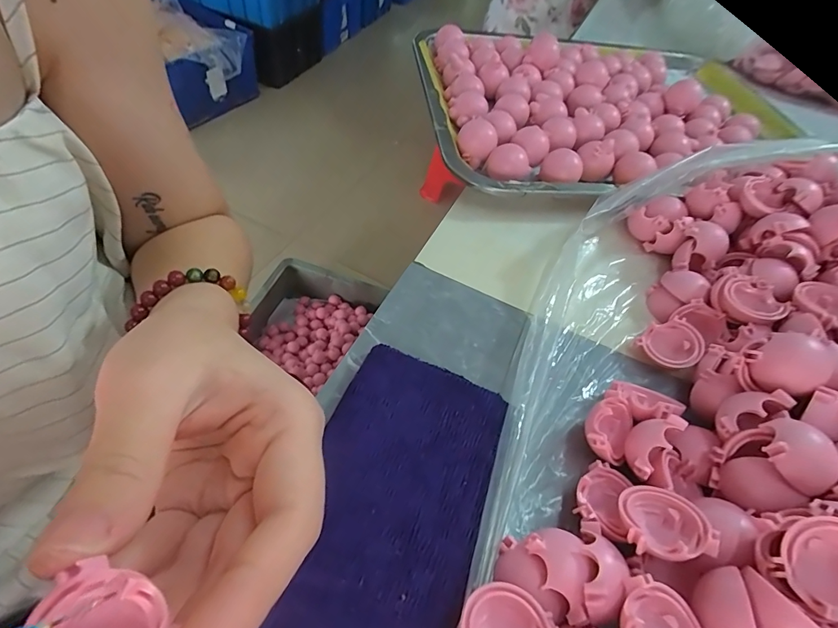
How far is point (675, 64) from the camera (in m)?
0.36
